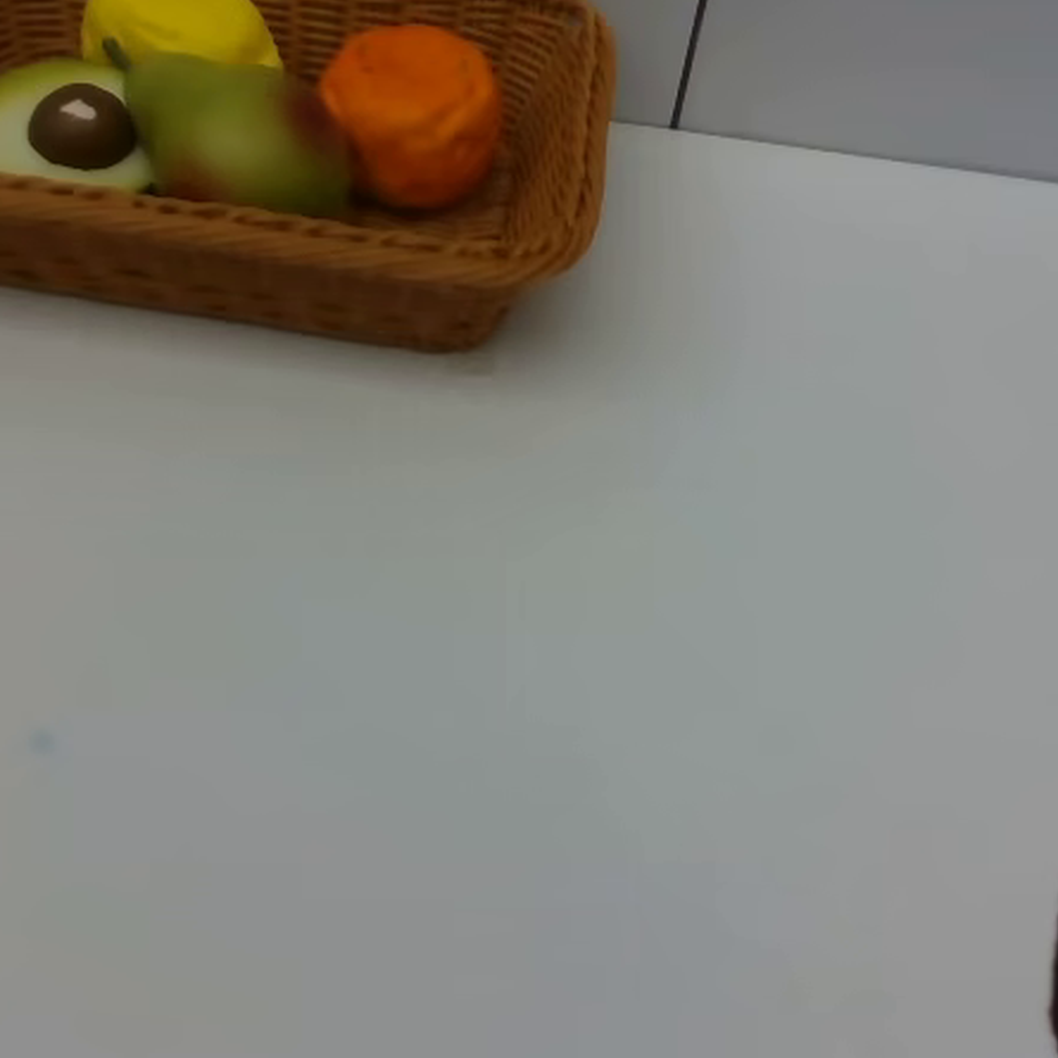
For the orange, the width is 2.4 inches.
The straight-line distance between the toy lemon at (160, 8) and the orange at (414, 93) is 4.2 inches.
The distance between the lens and the toy lemon at (160, 8) is 22.0 inches.
